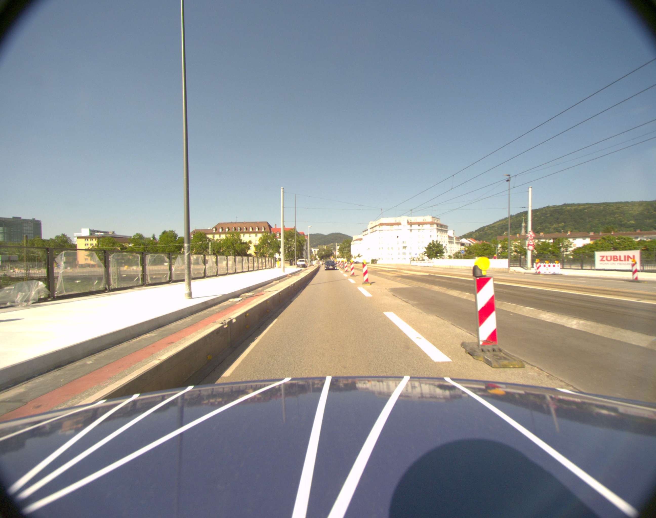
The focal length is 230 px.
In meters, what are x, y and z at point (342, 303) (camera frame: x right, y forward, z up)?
(0.50, 8.60, -1.57)

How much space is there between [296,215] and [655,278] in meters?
36.5

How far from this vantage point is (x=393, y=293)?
10882 millimetres

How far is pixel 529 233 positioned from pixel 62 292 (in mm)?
37217

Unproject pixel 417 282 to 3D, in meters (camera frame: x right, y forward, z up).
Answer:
(5.03, 13.13, -1.22)

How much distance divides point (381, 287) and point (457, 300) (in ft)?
15.4

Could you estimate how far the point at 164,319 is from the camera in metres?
6.27

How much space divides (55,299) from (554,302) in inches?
652

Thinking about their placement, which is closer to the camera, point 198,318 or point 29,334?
point 29,334

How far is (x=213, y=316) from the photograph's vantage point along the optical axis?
298 inches

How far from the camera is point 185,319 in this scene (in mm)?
7045

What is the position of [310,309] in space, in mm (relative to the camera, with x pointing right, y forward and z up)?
(-621, 7753, -1615)

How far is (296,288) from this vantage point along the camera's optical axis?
11371 mm

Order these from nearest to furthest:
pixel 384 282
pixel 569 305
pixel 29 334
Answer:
pixel 29 334 → pixel 569 305 → pixel 384 282

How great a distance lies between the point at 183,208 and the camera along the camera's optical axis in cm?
835

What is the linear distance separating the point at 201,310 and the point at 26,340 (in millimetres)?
3747

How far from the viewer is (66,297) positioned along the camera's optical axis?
855cm

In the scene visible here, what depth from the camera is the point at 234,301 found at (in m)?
10.1

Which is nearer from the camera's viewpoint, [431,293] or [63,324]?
[63,324]

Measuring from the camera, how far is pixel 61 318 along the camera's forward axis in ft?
20.2

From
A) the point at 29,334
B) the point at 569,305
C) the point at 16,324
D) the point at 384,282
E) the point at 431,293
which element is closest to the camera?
the point at 29,334

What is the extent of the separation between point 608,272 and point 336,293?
2821 cm
